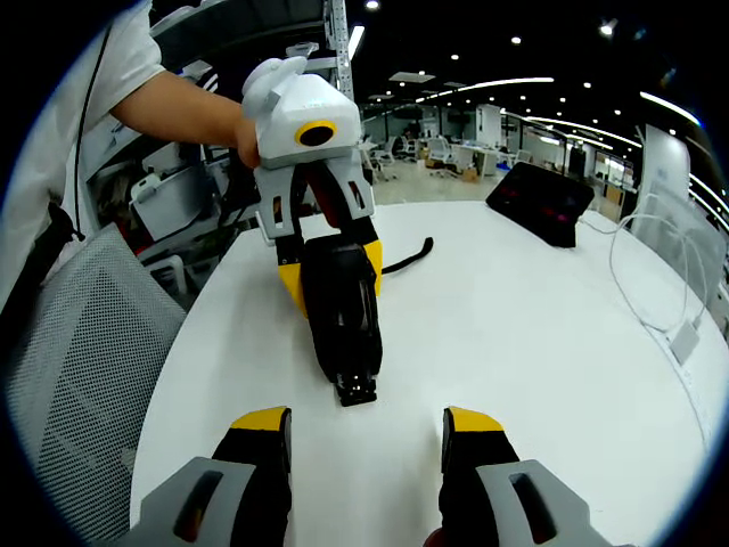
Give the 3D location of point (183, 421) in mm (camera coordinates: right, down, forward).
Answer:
(-146, 104, 128)

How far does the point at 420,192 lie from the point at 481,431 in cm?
309.6

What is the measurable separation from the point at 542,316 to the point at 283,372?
0.799ft

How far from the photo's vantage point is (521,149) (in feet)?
12.307

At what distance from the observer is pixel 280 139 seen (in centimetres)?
12.5

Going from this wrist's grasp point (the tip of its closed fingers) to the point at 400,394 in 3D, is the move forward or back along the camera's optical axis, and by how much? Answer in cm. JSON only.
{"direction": "forward", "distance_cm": 2.6}

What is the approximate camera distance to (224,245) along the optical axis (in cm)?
113.1

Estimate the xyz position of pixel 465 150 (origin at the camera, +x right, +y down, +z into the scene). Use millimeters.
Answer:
(1612, -2312, 3299)

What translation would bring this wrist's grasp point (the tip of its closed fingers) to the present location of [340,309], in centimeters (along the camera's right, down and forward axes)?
(-2.1, -5.0, 1.5)

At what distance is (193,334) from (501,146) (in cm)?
561.3

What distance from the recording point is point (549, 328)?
17.9 cm

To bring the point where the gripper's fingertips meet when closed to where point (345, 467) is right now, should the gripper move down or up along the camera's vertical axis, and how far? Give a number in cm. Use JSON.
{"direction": "down", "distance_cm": 4.1}

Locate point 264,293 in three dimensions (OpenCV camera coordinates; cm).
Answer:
(-12.0, 0.4, 26.1)

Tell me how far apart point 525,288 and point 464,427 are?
0.210m

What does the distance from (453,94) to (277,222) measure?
246.68 inches

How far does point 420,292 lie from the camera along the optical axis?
9.43 inches

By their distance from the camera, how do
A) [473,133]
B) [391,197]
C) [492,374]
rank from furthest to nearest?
[473,133]
[391,197]
[492,374]

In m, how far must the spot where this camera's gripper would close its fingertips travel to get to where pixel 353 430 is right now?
0.030

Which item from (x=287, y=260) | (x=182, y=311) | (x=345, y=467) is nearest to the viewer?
(x=345, y=467)

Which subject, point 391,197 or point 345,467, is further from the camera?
point 391,197

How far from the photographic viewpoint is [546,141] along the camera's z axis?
3474 millimetres

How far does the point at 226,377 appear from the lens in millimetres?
166

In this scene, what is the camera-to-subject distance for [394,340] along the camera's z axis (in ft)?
0.632

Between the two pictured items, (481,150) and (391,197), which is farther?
(481,150)

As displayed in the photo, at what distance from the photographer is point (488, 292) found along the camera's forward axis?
0.758ft

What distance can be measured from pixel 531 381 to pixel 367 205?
0.639 ft

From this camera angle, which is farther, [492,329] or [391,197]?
[391,197]
